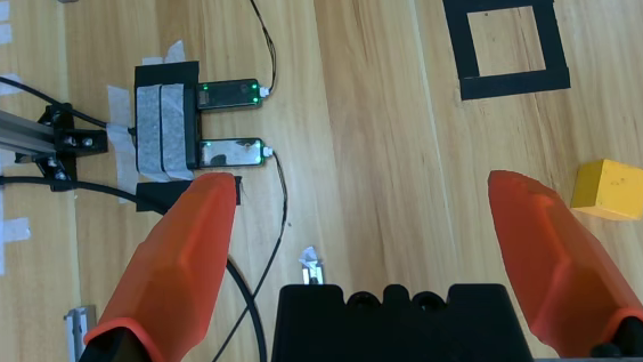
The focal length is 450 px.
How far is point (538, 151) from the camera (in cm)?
39.5
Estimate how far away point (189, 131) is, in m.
0.369
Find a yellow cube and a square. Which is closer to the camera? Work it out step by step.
Yellow cube: pixel (610, 192), depth ≈ 35.2 cm
Square: pixel (475, 87), depth ≈ 40.1 cm
Depths: 35.2 < 40.1
Closer to the camera: yellow cube
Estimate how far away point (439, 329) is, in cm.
7.4
